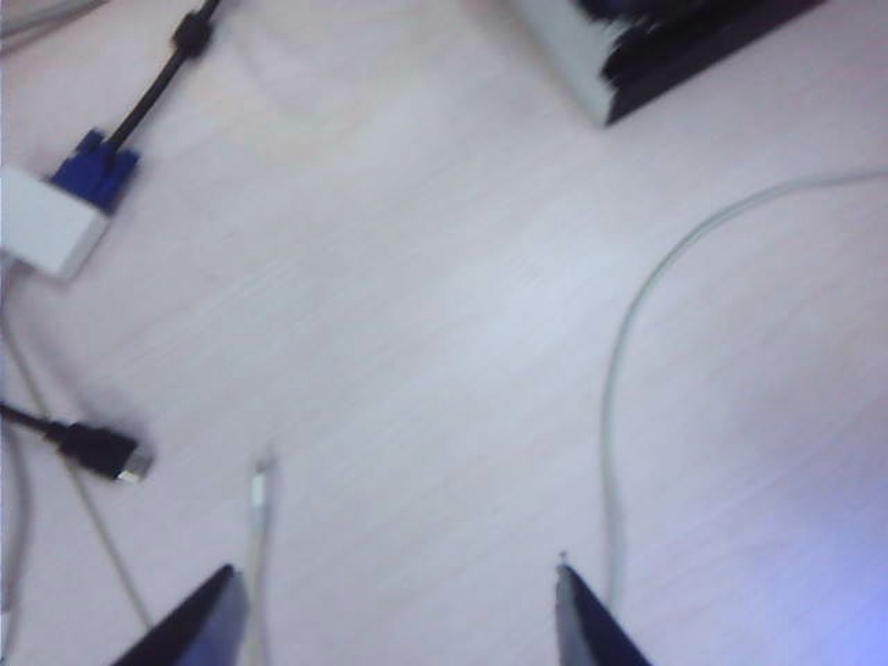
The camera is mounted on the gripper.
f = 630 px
How far past the fingertips, in the pointing direction, is the black plug at (106,450)? In centimetres, please. Number only.
Answer: 16.6
Is the black plug at (106,450) on the left or right of the gripper as seen in the photo?
Answer: left
fingertips to the blue plug at (95,172), forward component along the gripper's axis only? In centimetres, please. Number only.
Answer: 25.9
sideways move needed to align with the blue plug at (95,172)? In centimetres, please.
Answer: 17.9 left
